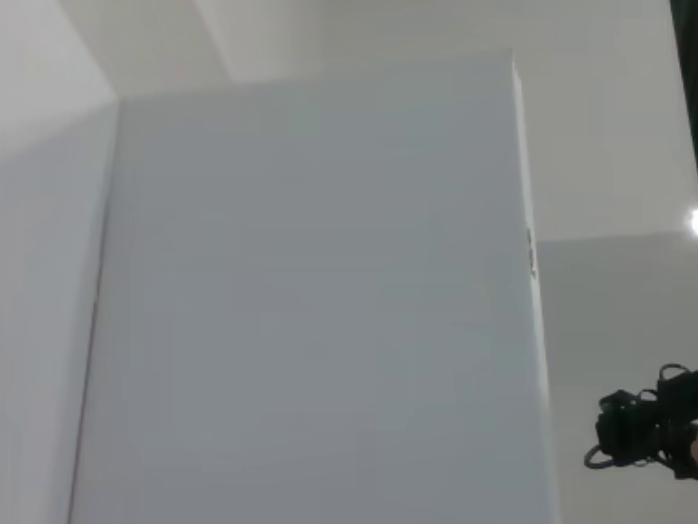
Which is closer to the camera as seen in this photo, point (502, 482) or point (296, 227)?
point (502, 482)

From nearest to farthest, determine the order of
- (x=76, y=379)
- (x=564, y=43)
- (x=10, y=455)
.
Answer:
1. (x=10, y=455)
2. (x=76, y=379)
3. (x=564, y=43)

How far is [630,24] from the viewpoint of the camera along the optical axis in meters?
2.389

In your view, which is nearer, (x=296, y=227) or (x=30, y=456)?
(x=30, y=456)

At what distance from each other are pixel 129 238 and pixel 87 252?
4.3 cm

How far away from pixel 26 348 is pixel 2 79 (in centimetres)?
20.6

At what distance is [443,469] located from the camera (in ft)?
2.789

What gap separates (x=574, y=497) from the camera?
6.509ft

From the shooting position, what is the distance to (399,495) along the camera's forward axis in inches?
33.39

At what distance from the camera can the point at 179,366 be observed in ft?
3.100

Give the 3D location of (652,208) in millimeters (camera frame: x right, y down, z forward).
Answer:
(599, -105, 2205)

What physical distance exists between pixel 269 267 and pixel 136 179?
6.75 inches

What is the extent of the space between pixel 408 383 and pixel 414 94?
0.286 metres

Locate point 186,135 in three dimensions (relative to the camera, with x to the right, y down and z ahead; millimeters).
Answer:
(-153, -120, 1063)

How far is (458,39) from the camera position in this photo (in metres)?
2.396

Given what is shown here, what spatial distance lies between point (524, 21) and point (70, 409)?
172.0cm

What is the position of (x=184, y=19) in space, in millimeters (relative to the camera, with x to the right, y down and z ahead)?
(-200, -296, 1381)

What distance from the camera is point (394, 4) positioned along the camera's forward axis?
2444mm

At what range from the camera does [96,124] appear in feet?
3.427

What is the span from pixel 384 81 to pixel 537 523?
0.437 m

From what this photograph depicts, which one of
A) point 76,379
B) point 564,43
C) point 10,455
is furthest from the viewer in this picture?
point 564,43

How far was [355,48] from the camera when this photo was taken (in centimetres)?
240.2
